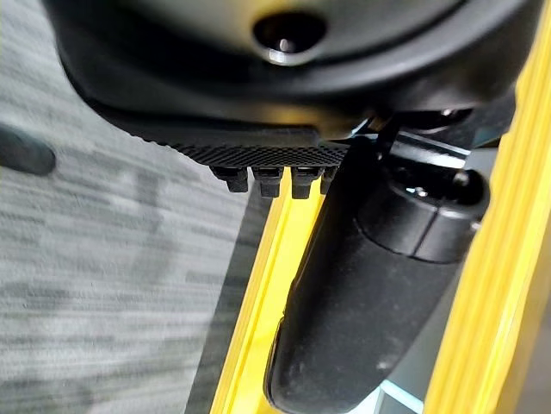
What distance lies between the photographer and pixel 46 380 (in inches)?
20.45

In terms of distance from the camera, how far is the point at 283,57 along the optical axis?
0.046 m

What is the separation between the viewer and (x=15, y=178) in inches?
17.39

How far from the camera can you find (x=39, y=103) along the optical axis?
44.3 centimetres

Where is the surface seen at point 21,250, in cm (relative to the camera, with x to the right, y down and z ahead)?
(-48.1, 5.6, 46.6)

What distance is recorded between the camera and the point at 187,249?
0.659 meters

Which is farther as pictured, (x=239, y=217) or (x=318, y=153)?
(x=239, y=217)

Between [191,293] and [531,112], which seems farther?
[191,293]

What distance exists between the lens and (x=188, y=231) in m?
0.652

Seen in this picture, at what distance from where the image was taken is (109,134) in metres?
0.512

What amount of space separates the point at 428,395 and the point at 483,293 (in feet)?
0.426

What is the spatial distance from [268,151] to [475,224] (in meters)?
0.063

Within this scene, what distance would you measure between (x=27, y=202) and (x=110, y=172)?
0.141 m

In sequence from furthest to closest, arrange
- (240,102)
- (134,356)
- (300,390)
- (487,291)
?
(134,356) → (487,291) → (300,390) → (240,102)

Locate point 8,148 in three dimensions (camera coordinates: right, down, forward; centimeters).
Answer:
(-47.0, -11.9, 42.8)

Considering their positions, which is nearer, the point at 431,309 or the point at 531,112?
the point at 431,309

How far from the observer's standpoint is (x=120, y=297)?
0.582 m

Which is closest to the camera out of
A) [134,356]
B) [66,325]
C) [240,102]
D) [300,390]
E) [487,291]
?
[240,102]

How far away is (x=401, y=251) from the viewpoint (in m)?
0.062

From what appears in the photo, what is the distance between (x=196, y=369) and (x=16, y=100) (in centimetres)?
73.1

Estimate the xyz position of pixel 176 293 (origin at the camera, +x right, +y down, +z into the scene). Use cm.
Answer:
(-28.3, 18.9, 66.1)

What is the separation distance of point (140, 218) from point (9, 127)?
25.7cm

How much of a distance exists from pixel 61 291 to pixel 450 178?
0.681m
